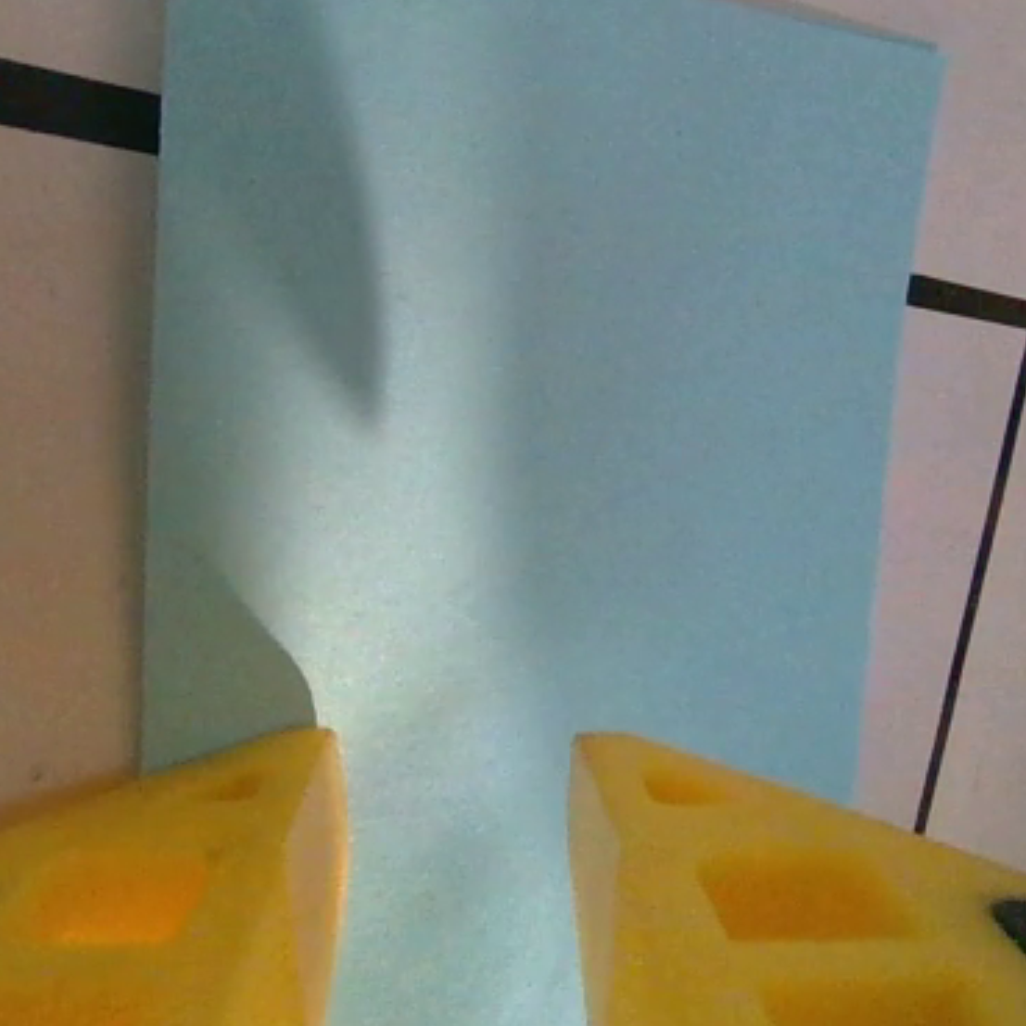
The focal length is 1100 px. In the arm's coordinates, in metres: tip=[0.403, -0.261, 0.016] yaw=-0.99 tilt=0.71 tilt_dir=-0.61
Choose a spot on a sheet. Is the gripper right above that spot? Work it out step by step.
Sheet: pixel (549, 348)
Where the gripper would land: (402, 750)
Gap right in the picture ≈ 0.017 m
Gap up in the picture ≈ 0.035 m
Picture right, in the arm's axes = (cos(yaw), sin(yaw)) = (cos(-0.99), sin(-0.99)) = (0.549, -0.836)
Picture up, in the arm's axes = (-sin(yaw), cos(yaw)) = (0.836, 0.549)
Move = gap right × picture right + gap up × picture up = 0.017 × (0.549, -0.836) + 0.035 × (0.836, 0.549) = (0.039, 0.005) m
New position = tip + move = (0.403, -0.261) + (0.039, 0.005) = (0.442, -0.256) m
Length of the move = √(0.039² + 0.005²) = 0.039 m
Lined up (within 0.02 m)? 0.039 ≥ 0.02, so no
